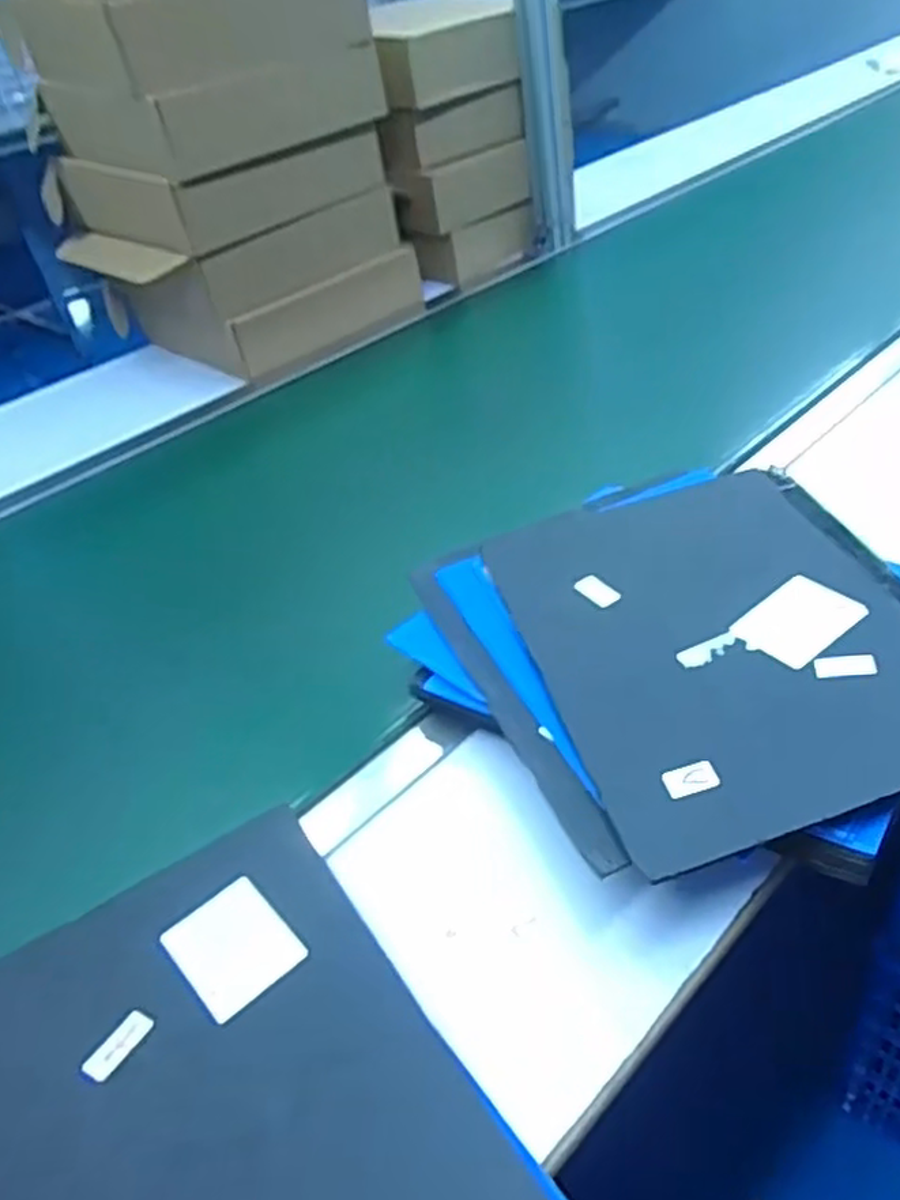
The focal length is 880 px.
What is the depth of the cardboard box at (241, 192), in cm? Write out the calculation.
Edge pixels: (67, 203), (383, 175)
True span ≈ 42.5 cm
Apparent span = √((383 - 67)² + (203 - 175)²) = 317 px
Depth = focal length · true span / apparent span = 880 · 42.5 / 317 = 118.0 cm
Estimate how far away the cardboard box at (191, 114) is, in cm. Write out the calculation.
Edge pixels: (60, 137), (385, 103)
True span ≈ 42.2 cm
Apparent span = √((385 - 60)² + (137 - 103)²) = 327 px
Depth = focal length · true span / apparent span = 880 · 42.2 / 327 = 113.6 cm
